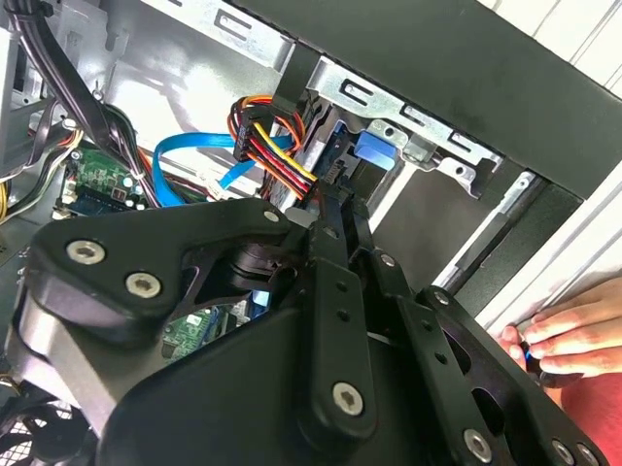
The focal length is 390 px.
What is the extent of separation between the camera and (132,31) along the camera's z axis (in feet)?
0.90

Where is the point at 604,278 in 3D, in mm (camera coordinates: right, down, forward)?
(314, 51, 404)

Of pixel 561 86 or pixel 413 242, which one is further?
pixel 413 242

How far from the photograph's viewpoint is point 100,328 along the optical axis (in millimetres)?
68

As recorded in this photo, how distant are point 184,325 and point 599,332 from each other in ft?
1.34

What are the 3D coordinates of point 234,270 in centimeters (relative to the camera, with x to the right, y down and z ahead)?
(-2.2, 1.2, 11.2)

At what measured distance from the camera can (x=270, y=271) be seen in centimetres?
11.6

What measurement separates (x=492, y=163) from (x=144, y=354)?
0.14 meters

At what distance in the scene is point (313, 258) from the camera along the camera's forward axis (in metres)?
0.10

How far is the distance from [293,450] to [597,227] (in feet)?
1.38

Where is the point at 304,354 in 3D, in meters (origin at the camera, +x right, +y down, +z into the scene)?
(-0.001, 0.024, 0.075)

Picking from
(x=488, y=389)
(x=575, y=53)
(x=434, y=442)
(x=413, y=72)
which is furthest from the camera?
(x=575, y=53)

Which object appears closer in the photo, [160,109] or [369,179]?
[369,179]

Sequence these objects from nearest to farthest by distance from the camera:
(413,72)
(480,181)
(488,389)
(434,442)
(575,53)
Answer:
1. (434,442)
2. (488,389)
3. (413,72)
4. (480,181)
5. (575,53)

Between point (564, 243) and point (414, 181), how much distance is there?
0.20 m

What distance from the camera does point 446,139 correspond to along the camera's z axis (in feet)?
0.48

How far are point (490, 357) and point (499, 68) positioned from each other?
0.10 metres

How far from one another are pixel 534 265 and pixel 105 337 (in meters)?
0.42

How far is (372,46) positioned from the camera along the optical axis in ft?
0.42

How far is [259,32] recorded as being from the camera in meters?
0.13

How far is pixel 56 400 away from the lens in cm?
35.6

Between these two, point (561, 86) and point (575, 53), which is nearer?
point (561, 86)

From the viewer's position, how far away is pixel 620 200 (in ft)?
1.17
